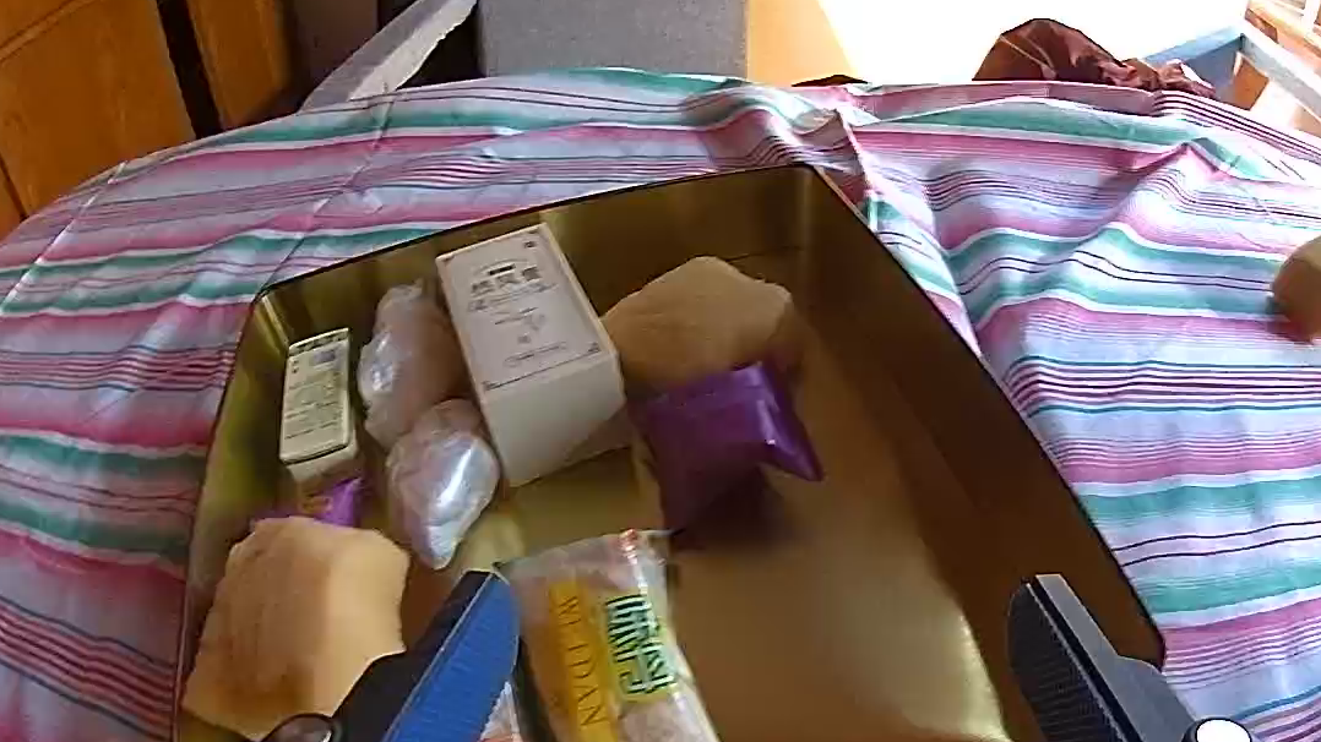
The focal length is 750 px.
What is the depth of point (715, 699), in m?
0.223
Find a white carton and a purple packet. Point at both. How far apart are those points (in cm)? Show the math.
White carton: pixel (527, 345), depth: about 26.3 cm
Purple packet: pixel (723, 432), depth: about 26.0 cm
Offset in the image plane: about 7.8 cm
Depth offset = 26.3 - 26.0 = 0.3 cm
Straight-line distance = sqrt(offset in the image plane^2 + depth offset^2) = sqrt(7.8^2 + 0.3^2) = 7.8 cm
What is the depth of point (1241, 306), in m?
0.382
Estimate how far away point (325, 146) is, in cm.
48.2
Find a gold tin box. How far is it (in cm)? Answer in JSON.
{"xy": [925, 352], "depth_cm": 28.9}
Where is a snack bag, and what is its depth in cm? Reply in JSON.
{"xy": [625, 683], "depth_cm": 19.2}
